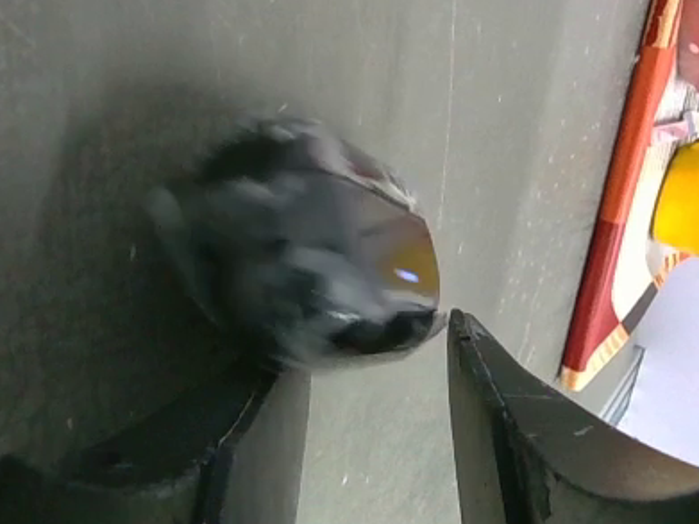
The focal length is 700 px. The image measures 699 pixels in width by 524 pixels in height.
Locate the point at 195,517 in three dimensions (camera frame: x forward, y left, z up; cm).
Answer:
(6.0, 1.3, -2.2)

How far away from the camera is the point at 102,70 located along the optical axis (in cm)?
9.5

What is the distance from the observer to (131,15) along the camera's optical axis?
0.316 ft

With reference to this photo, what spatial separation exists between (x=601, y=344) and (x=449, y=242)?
270 millimetres

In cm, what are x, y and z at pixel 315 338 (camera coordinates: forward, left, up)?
(10.1, 0.5, -1.1)

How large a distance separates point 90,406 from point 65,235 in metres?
0.030

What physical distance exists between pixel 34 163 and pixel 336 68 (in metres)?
0.067

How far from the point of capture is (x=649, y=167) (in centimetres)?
45.2

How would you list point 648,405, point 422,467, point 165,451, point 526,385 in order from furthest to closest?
point 648,405, point 422,467, point 526,385, point 165,451

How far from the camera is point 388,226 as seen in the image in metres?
0.109

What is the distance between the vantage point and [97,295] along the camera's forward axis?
0.352 feet

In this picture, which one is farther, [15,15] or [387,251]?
[387,251]

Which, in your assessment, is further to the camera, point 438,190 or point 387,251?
point 438,190

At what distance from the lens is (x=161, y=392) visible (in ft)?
0.415

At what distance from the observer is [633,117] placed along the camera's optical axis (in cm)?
35.4

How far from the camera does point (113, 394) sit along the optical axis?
4.60 inches

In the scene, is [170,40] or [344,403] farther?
[344,403]

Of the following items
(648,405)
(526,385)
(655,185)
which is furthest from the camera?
(648,405)

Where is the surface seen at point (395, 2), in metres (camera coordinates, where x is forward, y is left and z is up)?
(0.150, -0.010, 0.056)

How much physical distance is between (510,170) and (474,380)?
0.491ft

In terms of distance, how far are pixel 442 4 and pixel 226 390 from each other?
112 millimetres

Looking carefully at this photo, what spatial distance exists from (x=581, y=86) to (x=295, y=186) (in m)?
0.220

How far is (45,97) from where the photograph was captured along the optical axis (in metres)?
0.090
